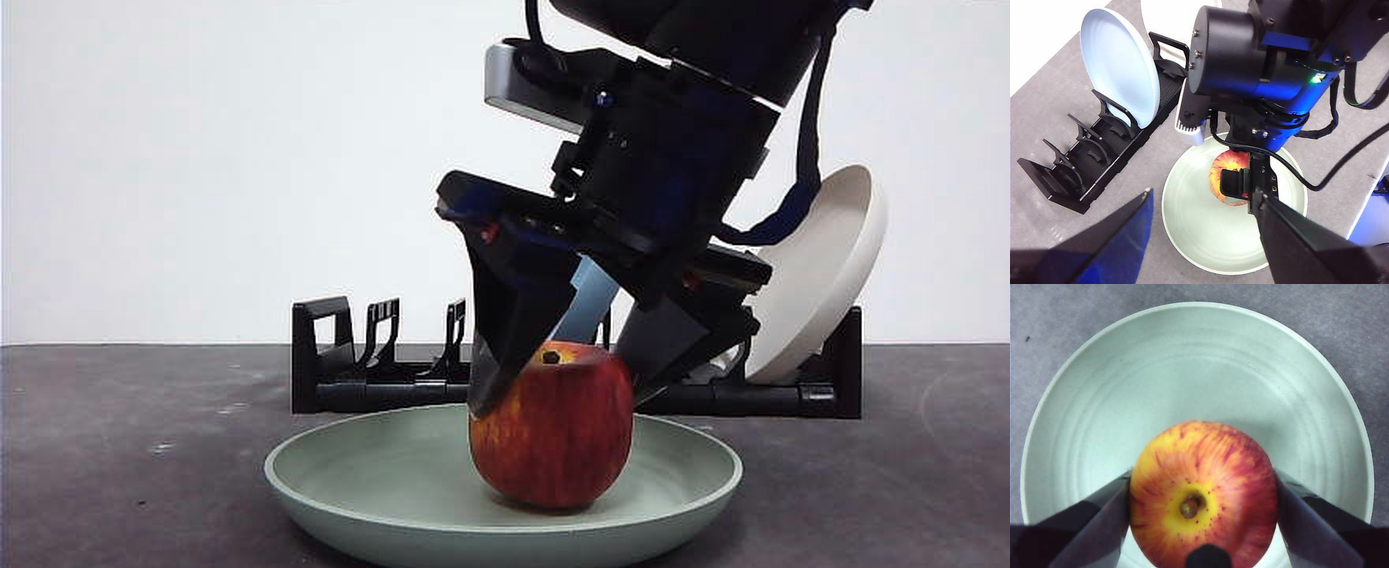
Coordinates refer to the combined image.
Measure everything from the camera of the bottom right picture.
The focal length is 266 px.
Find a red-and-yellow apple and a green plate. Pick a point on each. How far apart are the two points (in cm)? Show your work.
Red-and-yellow apple: pixel (1202, 486), depth ≈ 10.5 cm
Green plate: pixel (1188, 361), depth ≈ 18.3 cm
Difference across the image ≈ 6.8 cm
Depth difference = 18.3 - 10.5 = 7.8 cm
Total distance = √(difference across the image² + depth difference²) = √(6.8² + 7.8²) = 10.3 cm
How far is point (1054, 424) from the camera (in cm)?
17.5
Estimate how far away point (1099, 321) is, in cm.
20.1
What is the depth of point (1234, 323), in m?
0.160
